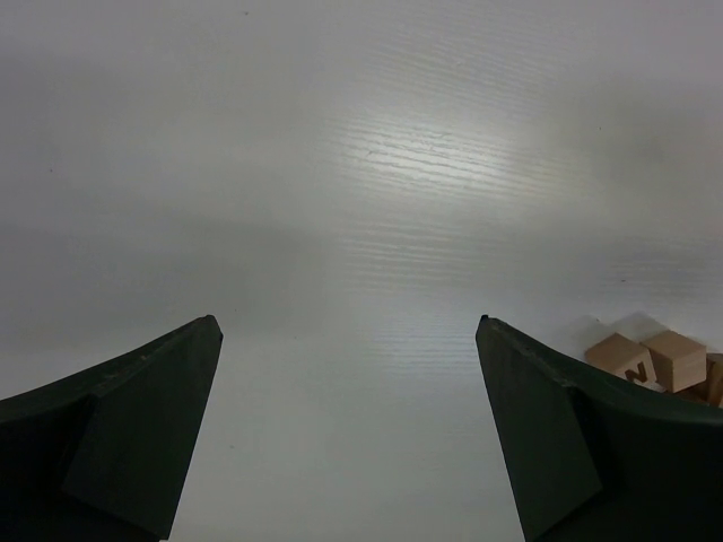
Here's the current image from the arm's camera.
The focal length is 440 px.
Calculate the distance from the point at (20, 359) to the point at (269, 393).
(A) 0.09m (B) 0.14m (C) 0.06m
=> (B) 0.14m
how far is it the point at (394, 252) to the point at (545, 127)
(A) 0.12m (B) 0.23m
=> (A) 0.12m
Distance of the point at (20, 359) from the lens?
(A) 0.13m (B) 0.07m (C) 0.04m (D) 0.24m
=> (D) 0.24m
